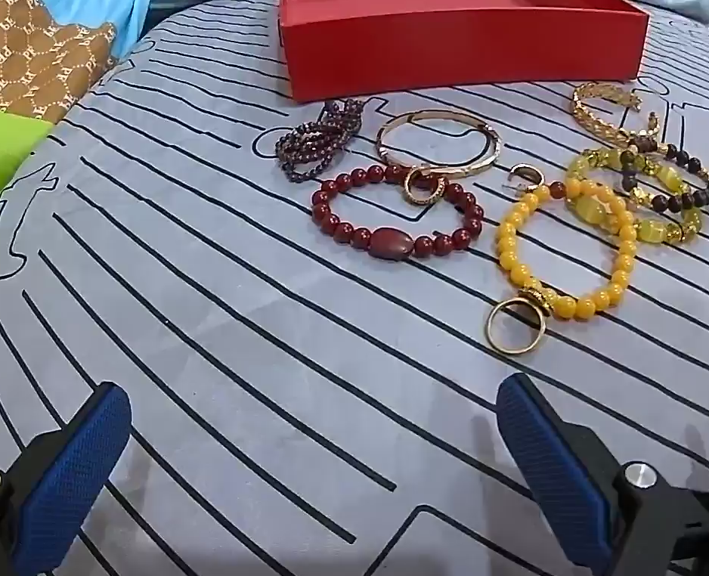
Operator: How far is the empty red box at x=461, y=36 from me, looking through this camera? No need to be exact. Tell me briefly.
Robot: Roughly 0.23 metres from the viewpoint.
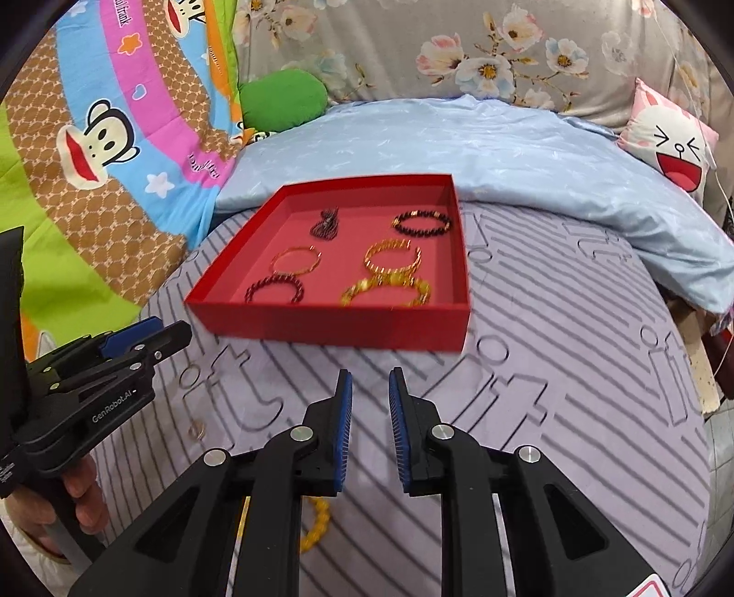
Operator: How far is point x=408, y=444 from me, looking through this camera? No need to be exact. Tell me briefly.
Robot: Roughly 0.08 metres from the viewpoint.
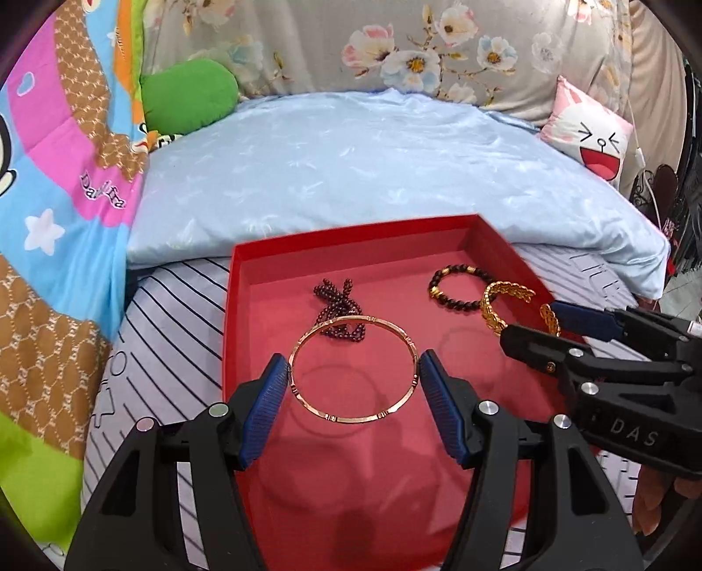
Operator: How far is the light-blue quilted cover at x=351, y=167 from me, looking through this camera? No need to be exact. Tell me briefly.
Robot: Roughly 0.35 metres from the viewpoint.
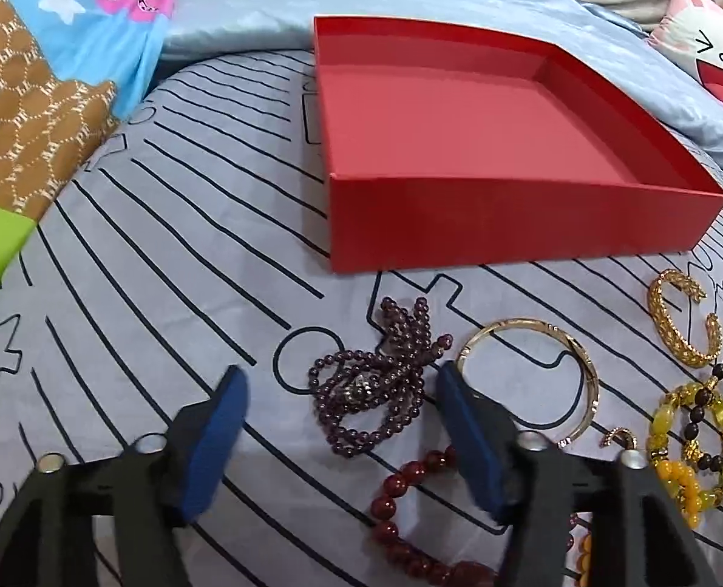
Operator: How far is point x=591, y=134 from me, looking through this camera? No need to be exact. Tell me briefly.
Robot: Roughly 0.25 metres from the viewpoint.
